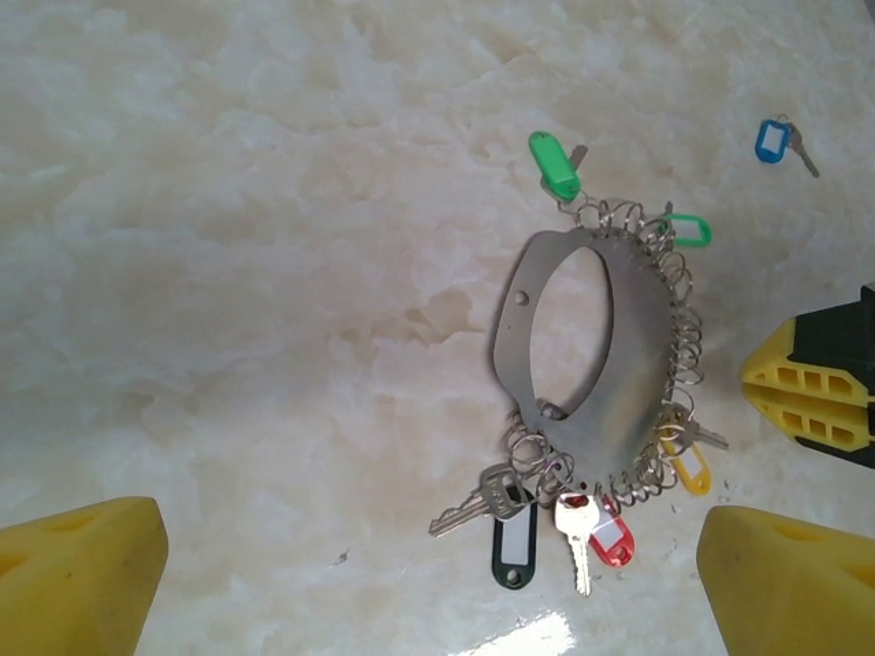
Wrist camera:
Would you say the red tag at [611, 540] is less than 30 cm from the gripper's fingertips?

yes

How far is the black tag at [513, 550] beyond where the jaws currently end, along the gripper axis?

I'd say 0.122 m.

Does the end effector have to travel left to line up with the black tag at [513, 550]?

no

